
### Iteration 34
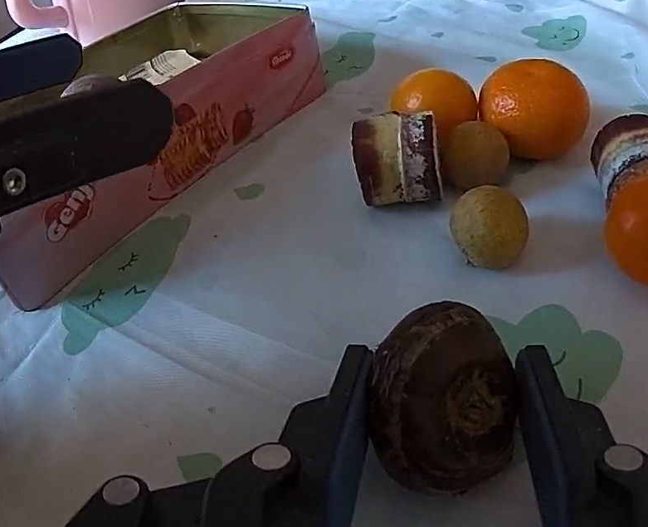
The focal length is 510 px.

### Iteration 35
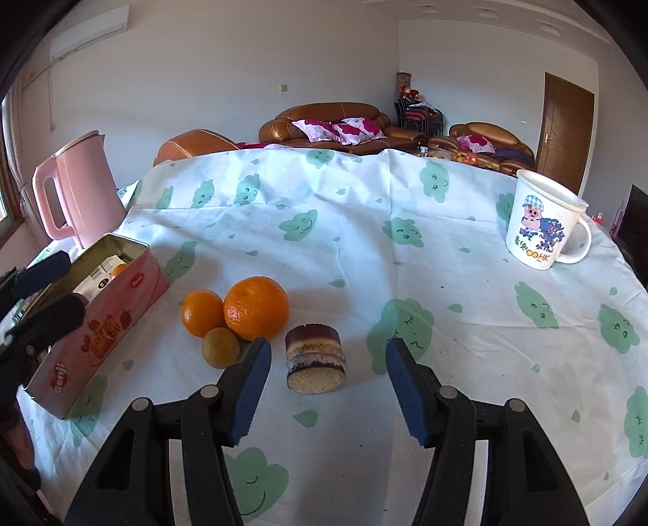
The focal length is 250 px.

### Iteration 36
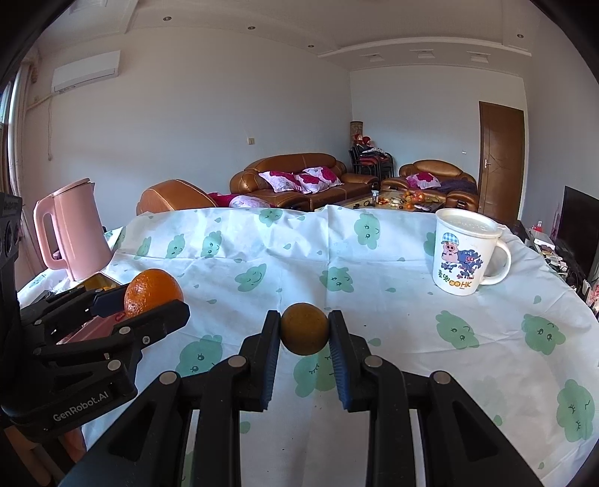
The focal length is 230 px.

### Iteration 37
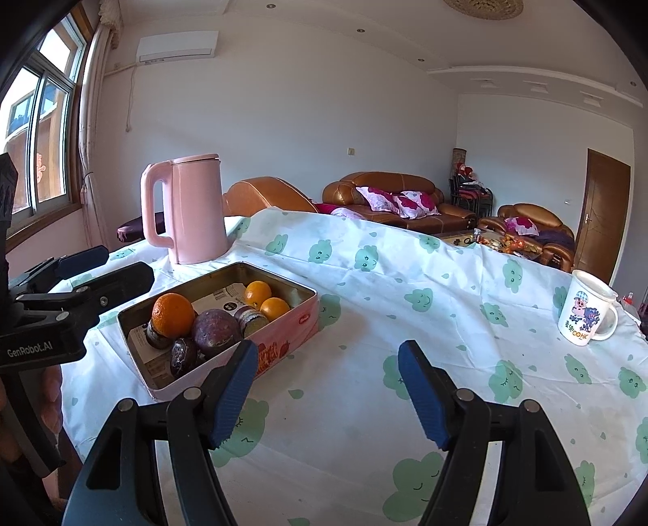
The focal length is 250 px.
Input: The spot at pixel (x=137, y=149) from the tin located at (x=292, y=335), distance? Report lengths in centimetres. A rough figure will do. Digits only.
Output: 246
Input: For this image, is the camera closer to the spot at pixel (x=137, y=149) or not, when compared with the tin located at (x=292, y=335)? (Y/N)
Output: N
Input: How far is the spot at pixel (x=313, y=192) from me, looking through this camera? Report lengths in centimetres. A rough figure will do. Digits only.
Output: 274
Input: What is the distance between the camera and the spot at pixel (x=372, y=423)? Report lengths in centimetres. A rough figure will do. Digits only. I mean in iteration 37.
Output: 17
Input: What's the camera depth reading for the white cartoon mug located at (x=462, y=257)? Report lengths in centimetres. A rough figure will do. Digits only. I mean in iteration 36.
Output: 23
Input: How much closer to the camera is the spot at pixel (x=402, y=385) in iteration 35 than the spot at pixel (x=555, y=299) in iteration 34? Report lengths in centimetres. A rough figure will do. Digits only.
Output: 5
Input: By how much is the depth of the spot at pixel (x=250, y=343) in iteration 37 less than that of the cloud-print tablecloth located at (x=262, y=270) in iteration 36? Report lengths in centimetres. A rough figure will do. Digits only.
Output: 23
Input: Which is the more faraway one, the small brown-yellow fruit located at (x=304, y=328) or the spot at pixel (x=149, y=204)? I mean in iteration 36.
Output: spot at pixel (x=149, y=204)
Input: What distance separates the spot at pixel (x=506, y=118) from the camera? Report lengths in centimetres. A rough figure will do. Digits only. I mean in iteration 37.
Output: 275
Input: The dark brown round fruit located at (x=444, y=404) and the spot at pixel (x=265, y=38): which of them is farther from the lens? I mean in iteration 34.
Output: spot at pixel (x=265, y=38)
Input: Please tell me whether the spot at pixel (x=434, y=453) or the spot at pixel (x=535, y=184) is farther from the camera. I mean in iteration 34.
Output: spot at pixel (x=535, y=184)
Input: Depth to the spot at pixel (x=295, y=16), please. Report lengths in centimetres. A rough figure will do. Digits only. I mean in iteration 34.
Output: 24
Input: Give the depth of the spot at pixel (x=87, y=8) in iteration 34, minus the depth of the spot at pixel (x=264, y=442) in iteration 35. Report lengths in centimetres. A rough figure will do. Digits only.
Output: 32
